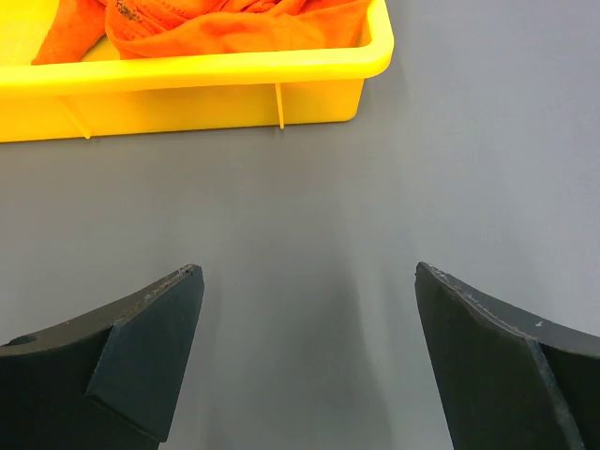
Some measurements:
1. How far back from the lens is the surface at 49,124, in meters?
0.228 m.
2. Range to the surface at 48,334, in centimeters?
The surface at 48,334 sits about 7.9 cm away.
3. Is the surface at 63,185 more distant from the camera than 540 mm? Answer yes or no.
no
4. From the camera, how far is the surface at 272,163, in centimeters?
Close to 23.4 cm.
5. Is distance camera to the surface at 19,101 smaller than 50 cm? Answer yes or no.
yes
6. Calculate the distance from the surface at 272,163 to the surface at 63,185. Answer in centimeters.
Somewhere around 13.4 cm.
